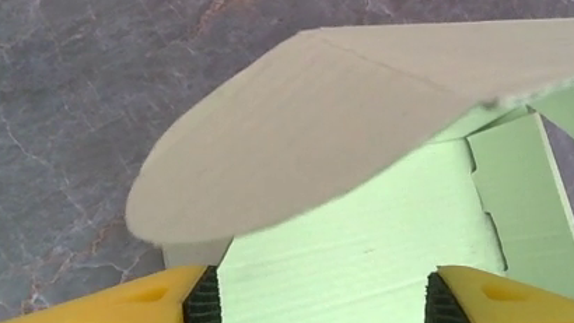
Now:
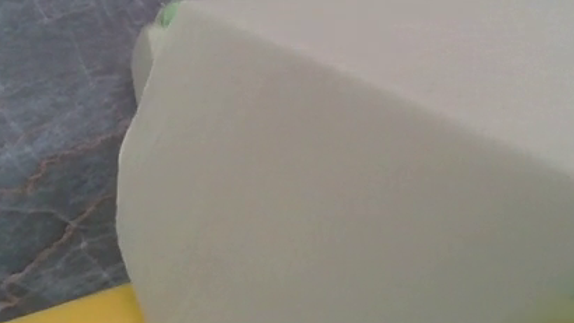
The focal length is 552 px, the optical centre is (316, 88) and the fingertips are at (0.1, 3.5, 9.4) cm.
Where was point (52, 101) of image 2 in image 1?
[102, 186]
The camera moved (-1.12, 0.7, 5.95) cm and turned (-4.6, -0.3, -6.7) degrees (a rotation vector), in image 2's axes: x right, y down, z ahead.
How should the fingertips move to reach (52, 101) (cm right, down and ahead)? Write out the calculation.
Same point in image 1: (102, 186)
Lens distortion: small
With the camera's turn undone = (102, 186) rotated by (4.6, 0.3, 6.7) degrees = (100, 116)
Disparity in x = 100 - 52 = 48 px
Pixels from centre = 100 - 316 = -216 px
Depth = (focal length * move right - pixels from centre * move ahead) / disparity = (552 * (-1.12) - (-216) * 5.95) / 48 = (-618.24 - (-1285.2)) / 48 = 666.96 / 48 = 13.9 cm
Right of the camera = (x - centre x) * depth / focal length = (52 - 316) * 13.9 / 552 = -6.6 cm
Down from the camera = (y - centre y) * depth / focal length = (101 - 88) * 13.9 / 552 = 0.3 cm
Offset = (right, down, depth) - fingertips = (-6.6, 0.3, 13.9) - (0.1, 3.5, 9.4) = (-6.7, -3.2, 4.5) cm
If I closed now, would that point be between the fingertips? no
